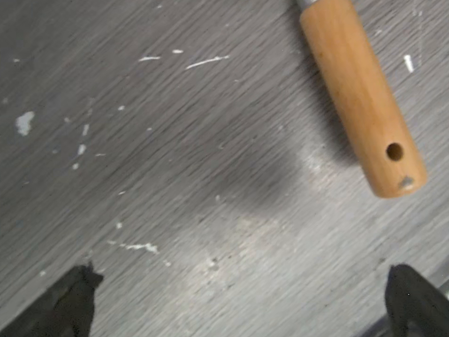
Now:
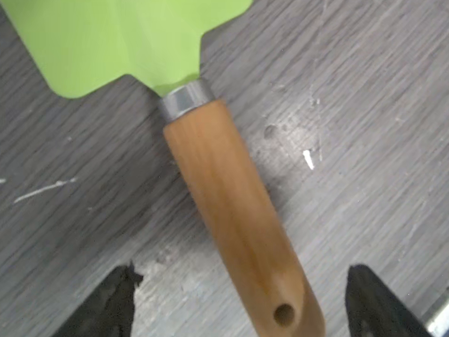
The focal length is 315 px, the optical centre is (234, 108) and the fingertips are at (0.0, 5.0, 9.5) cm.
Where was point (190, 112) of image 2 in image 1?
out of view
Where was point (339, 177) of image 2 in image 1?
[436, 82]
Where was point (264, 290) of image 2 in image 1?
[379, 131]
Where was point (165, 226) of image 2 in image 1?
[288, 103]
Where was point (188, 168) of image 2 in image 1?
[321, 37]
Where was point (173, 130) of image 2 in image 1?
[311, 9]
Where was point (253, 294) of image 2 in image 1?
[369, 134]
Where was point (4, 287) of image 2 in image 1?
[173, 131]
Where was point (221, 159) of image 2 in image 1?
[348, 29]
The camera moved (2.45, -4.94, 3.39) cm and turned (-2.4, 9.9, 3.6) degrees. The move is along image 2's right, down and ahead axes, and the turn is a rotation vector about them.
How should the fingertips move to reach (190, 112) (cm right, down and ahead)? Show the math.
Match in image 1: out of view, so can't triangulate
Estimated depth ≈ 9.3 cm
Right of the camera = (x - centre x) · depth / focal length = (190 - 234) · 9.3 / 315 = -1.3 cm
Down from the camera = (y - centre y) · depth / focal length = (112 - 108) · 9.3 / 315 = 0.1 cm
Offset = (right, down, depth) - fingertips = (-1.3, 0.1, 9.3) - (0.0, 5.0, 9.5) = (-1.3, -4.9, -0.2) cm
Would closing now pinch that exact spot? no
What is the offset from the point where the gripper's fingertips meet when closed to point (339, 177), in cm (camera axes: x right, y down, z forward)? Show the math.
Match in image 1: (436, 82)
Lens distortion: small
Without the rotation = (436, 82) rotated by (2.4, -9.9, -3.6) degrees = (365, 61)
Parallax in y = 61 - 177 = -116 px
Pixels from centre = 61 - 108 = -47 px
Depth = (focal length · move down - pixels from centre · move ahead) / parallax = (315 · (-4.94) - (-47) · 3.39) / (-116) = (-1556.1 - (-159.33)) / (-116) = -1396.77 / (-116) = 12.0 cm
Right of the camera ≈ 4.0 cm
Down from the camera ≈ 2.5 cm
Offset = (right, down, depth) - fingertips = (4.0, 2.5, 12.0) - (0.0, 5.0, 9.5) = (4.0, -2.5, 2.5) cm
Would closing now pinch that exact spot? no
